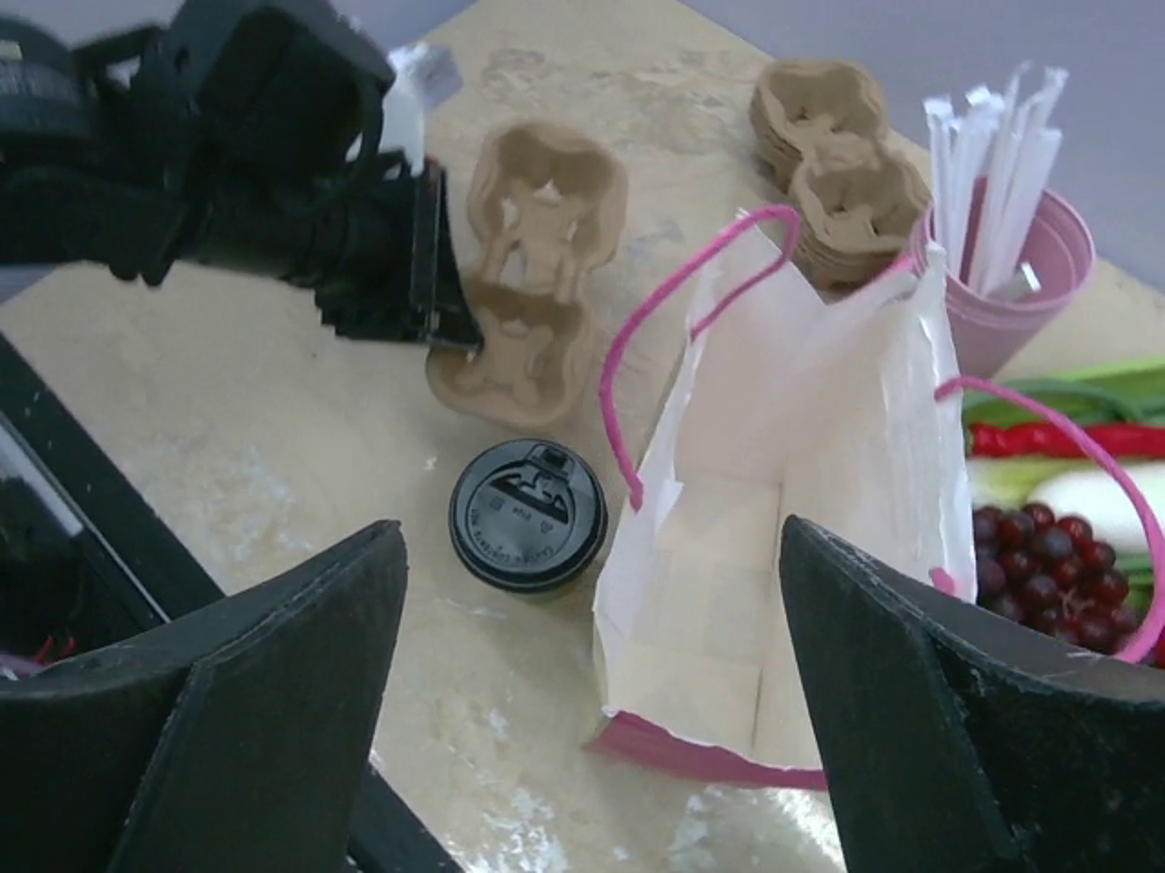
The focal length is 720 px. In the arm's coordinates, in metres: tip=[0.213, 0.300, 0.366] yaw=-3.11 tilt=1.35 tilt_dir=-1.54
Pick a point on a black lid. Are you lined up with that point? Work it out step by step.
Black lid: at (528, 508)
Spot straight below the gripper: (598, 725)
Offset right in the picture ≈ -0.038 m
Offset up in the picture ≈ 0.100 m
Picture right, in the arm's axes = (cos(yaw), sin(yaw)) = (cos(-3.11), sin(-3.11)) = (-1.000, -0.032)
Picture up, in the arm's axes = (-sin(yaw), cos(yaw)) = (0.032, -1.000)
Move = offset right × picture right + offset up × picture up = -0.038 × (-1.000, -0.032) + 0.100 × (0.032, -1.000) = (0.041, -0.099) m
Target = tip + move = (0.213, 0.300) + (0.041, -0.099) = (0.254, 0.201) m
Distance to move = √(0.041² + (-0.099)²) = 0.107 m
Lined up (within 0.02 m)? 0.107 ≥ 0.02, so no
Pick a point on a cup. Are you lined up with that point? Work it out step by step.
Cup: at (989, 328)
Spot straight below the gripper: (598, 725)
Offset right in the picture ≈ 0.240 m
Offset up in the picture ≈ 0.214 m
Picture right, in the arm's axes = (cos(yaw), sin(yaw)) = (cos(-3.11), sin(-3.11)) = (-1.000, -0.032)
Picture up, in the arm's axes = (-sin(yaw), cos(yaw)) = (0.032, -1.000)
Move = offset right × picture right + offset up × picture up = 0.240 × (-1.000, -0.032) + 0.214 × (0.032, -1.000) = (-0.233, -0.222) m
Target = tip + move = (0.213, 0.300) + (-0.233, -0.222) = (-0.020, 0.078) m
Distance to move = √((-0.233)² + (-0.222)²) = 0.322 m
Lined up (within 0.02 m)? 0.322 ≥ 0.02, so no
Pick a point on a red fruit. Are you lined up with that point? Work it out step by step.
Red fruit: at (1074, 526)
Spot straight below the gripper: (598, 725)
Offset right in the picture ≈ 0.278 m
Offset up in the picture ≈ 0.097 m
Picture right, in the arm's axes = (cos(yaw), sin(yaw)) = (cos(-3.11), sin(-3.11)) = (-1.000, -0.032)
Picture up, in the arm's axes = (-sin(yaw), cos(yaw)) = (0.032, -1.000)
Move = offset right × picture right + offset up × picture up = 0.278 × (-1.000, -0.032) + 0.097 × (0.032, -1.000) = (-0.275, -0.106) m
Target = tip + move = (0.213, 0.300) + (-0.275, -0.106) = (-0.062, 0.194) m
Distance to move = √((-0.275)² + (-0.106)²) = 0.295 m
Lined up (within 0.02 m)? 0.295 ≥ 0.02, so no
